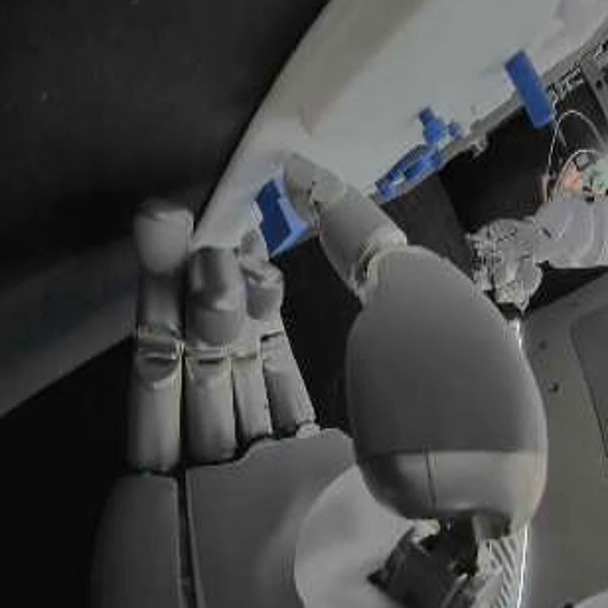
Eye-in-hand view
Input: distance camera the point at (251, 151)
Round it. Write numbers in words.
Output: nine centimetres
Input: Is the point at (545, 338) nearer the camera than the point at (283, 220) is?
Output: no
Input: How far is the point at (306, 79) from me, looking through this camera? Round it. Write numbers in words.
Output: seven centimetres
